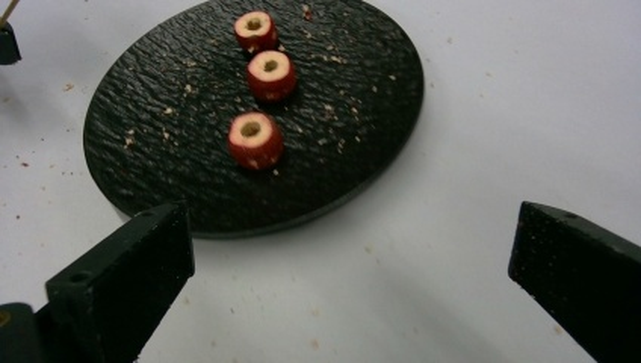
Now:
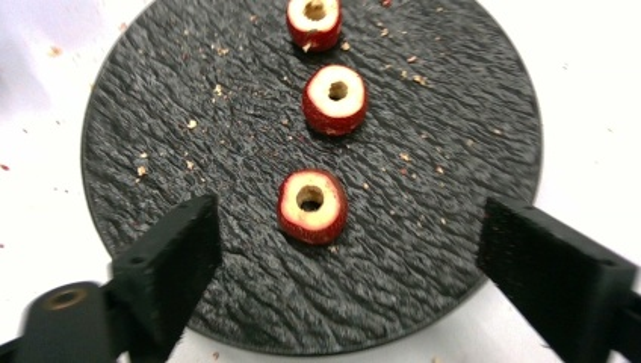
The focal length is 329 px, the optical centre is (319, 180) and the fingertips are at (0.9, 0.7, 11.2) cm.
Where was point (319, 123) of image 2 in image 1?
[260, 89]
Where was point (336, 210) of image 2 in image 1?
[270, 133]
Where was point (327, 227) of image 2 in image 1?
[263, 145]
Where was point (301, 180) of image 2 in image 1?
[244, 119]
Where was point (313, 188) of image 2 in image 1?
[252, 122]
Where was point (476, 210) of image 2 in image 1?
[382, 128]
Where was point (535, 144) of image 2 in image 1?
[419, 79]
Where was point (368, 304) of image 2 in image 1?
[301, 199]
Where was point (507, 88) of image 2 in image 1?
[397, 51]
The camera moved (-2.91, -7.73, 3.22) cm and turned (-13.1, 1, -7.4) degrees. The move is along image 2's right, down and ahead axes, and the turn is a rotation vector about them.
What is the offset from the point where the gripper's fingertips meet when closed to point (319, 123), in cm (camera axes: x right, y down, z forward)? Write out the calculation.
Same point in image 1: (260, 89)
Lens distortion: small
With the camera's turn undone = (260, 89) rotated by (13.1, -1, 7.4) degrees = (267, -8)
Disparity in y = -8 - 123 = -131 px
Pixels from centre = -8 - 180 = -188 px
Depth = (focal length * move down - pixels from centre * move ahead) / disparity = (329 * (-7.73) - (-188) * 3.22) / (-131) = (-2543.17 - (-605.36)) / (-131) = -1937.81 / (-131) = 14.8 cm
Right of the camera = (x - centre x) * depth / focal length = (319 - 319) * 14.8 / 329 = 0.0 cm
Down from the camera = (y - centre y) * depth / focal length = (123 - 180) * 14.8 / 329 = -2.6 cm
Offset = (right, down, depth) - fingertips = (0.0, -2.6, 14.8) - (0.9, 0.7, 11.2) = (-0.9, -3.3, 3.6) cm
Is that point where the fingertips would close? no
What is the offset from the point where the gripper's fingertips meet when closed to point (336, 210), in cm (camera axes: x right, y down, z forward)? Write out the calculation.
Same point in image 1: (270, 133)
Lens distortion: small
With the camera's turn undone = (270, 133) rotated by (13.1, -1, 7.4) degrees = (273, 45)
Disparity in y = 45 - 210 = -165 px
Pixels from centre = 45 - 180 = -135 px
Depth = (focal length * move down - pixels from centre * move ahead) / disparity = (329 * (-7.73) - (-135) * 3.22) / (-165) = (-2543.17 - (-434.7)) / (-165) = -2108.47 / (-165) = 12.8 cm
Right of the camera = (x - centre x) * depth / focal length = (336 - 319) * 12.8 / 329 = 0.7 cm
Down from the camera = (y - centre y) * depth / focal length = (210 - 180) * 12.8 / 329 = 1.2 cm
Offset = (right, down, depth) - fingertips = (0.7, 1.2, 12.8) - (0.9, 0.7, 11.2) = (-0.2, 0.5, 1.6) cm
Is that point where the fingertips would close? maybe
